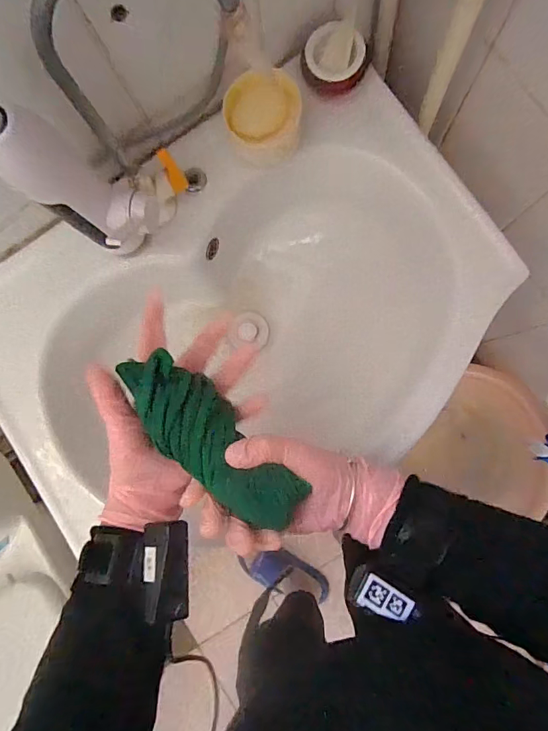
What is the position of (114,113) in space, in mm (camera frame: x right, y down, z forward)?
(-156, -246, 422)

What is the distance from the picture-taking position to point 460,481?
95.7 cm

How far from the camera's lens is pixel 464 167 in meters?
0.582

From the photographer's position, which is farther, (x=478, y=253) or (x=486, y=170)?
(x=486, y=170)

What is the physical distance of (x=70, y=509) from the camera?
0.505 metres

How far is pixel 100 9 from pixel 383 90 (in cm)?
30.7

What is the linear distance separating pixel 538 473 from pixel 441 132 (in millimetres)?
659

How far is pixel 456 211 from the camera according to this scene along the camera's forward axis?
1.561 feet

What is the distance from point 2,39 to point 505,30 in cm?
44.1

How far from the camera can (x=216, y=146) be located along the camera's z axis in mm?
506

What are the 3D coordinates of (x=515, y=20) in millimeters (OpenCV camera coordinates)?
(222, -317, 397)

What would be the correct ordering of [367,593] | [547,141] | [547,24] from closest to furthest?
1. [367,593]
2. [547,24]
3. [547,141]

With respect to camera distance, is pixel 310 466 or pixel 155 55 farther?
pixel 155 55

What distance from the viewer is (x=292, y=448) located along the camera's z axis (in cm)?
33.0

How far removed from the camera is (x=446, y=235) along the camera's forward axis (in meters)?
0.483

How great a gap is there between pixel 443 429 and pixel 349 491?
2.333 ft

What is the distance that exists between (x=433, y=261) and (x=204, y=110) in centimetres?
31.2

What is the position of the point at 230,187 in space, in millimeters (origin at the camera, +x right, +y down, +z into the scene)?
(-53, -217, 525)

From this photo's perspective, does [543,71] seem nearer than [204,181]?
Yes

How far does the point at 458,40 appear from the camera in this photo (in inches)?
16.25

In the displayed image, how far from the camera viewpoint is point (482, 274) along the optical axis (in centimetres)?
48.1

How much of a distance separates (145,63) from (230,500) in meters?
0.405

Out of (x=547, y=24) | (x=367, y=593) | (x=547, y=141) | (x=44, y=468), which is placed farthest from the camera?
(x=44, y=468)
